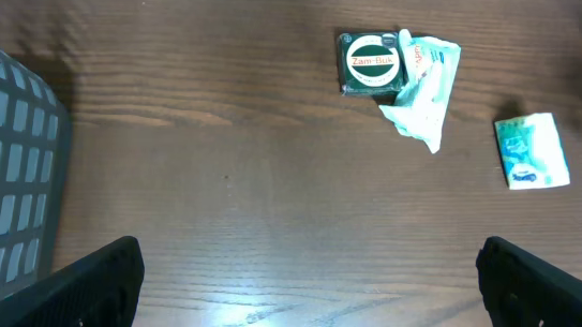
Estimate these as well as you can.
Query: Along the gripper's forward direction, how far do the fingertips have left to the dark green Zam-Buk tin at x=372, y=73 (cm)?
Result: 28.1 centimeters
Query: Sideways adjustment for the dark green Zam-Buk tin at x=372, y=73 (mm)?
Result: right by 67 millimeters
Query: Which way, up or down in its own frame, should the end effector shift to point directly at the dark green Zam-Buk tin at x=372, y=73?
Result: down
